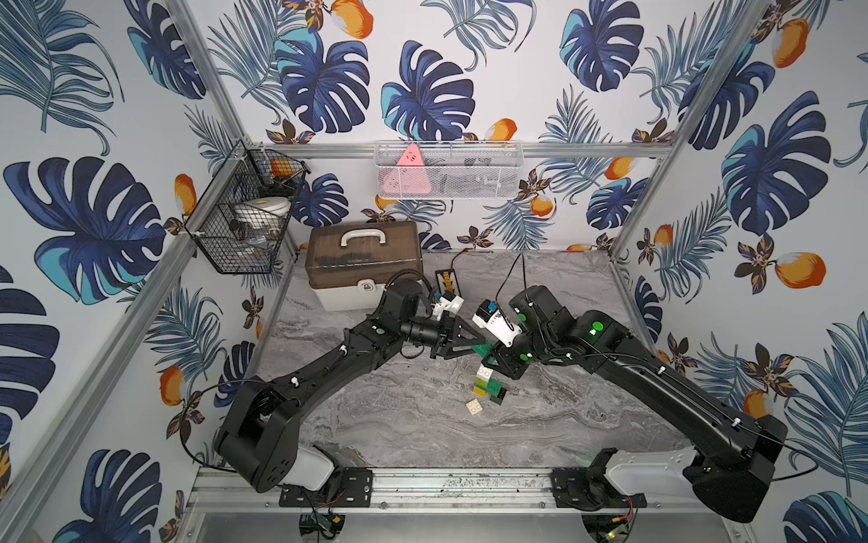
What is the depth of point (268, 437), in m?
0.425
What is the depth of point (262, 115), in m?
0.884
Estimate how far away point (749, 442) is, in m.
0.400
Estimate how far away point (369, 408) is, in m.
0.880
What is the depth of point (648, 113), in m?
0.885
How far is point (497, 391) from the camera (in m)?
0.857
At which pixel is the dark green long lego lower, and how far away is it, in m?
(483, 350), 0.694 m
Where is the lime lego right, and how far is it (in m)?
(494, 386), 0.858 m
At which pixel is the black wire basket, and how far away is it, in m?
(242, 219), 0.820 m
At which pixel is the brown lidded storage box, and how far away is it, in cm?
(352, 264), 90.1 cm
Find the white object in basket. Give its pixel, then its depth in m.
(268, 211), 0.813 m
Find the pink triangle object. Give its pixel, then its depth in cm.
(409, 173), 93.4 cm
